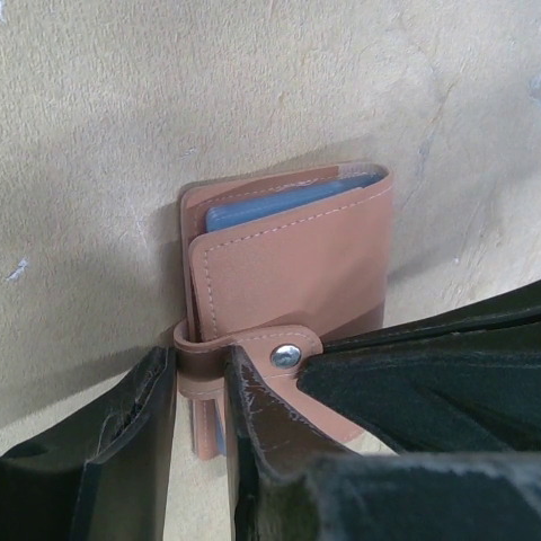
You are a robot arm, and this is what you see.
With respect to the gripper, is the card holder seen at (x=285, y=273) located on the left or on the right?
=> right
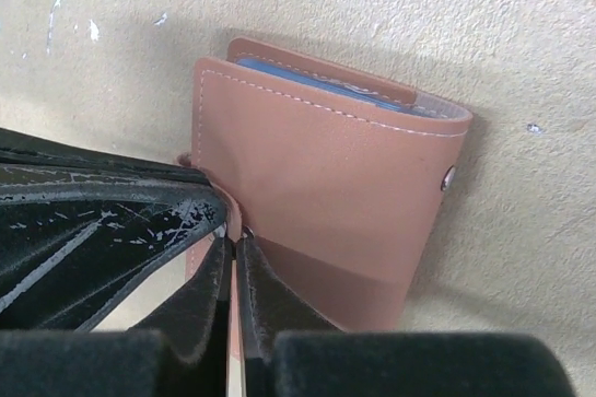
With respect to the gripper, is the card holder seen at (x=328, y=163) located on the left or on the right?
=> right
